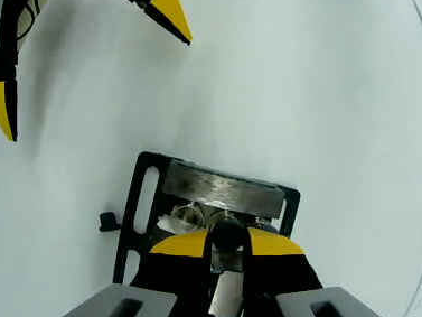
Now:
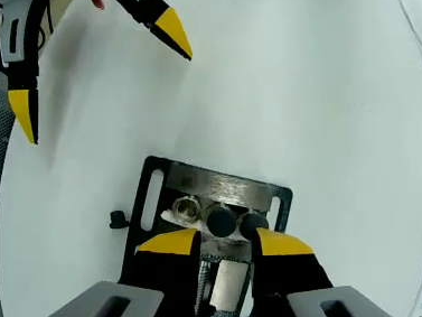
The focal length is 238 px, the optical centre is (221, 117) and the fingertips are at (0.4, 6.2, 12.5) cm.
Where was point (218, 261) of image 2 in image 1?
[220, 272]
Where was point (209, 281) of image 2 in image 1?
[211, 291]
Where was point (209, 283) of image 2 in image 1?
[211, 293]
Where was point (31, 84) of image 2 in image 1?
[9, 75]
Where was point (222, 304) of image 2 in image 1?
[221, 312]
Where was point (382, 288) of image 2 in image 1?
[377, 291]
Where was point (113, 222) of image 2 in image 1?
[103, 225]
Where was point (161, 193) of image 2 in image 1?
[156, 194]
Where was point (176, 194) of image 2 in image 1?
[174, 200]
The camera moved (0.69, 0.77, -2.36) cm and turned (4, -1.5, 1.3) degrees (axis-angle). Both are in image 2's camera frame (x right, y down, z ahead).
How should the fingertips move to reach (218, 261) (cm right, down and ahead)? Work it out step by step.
Same point in image 1: (220, 272)
Lens distortion: too large to triangulate
Depth ~ 15.7 cm
Right of the camera ~ -0.2 cm
Down from the camera ~ 10.9 cm
From the fingertips = (right, down, depth) - fingertips = (-0.2, 10.9, 15.7) - (0.4, 6.2, 12.5) = (-0.6, 4.7, 3.2) cm
Between the fingers? no
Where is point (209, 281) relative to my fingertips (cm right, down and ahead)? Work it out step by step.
Same point in image 1: (211, 291)
Lens distortion: too large to triangulate
Depth ~ 15.7 cm
Right of the camera ~ -0.9 cm
Down from the camera ~ 13.0 cm
From the fingertips = (right, down, depth) - fingertips = (-0.9, 13.0, 15.7) - (0.4, 6.2, 12.5) = (-1.3, 6.8, 3.2) cm
Between the fingers? no
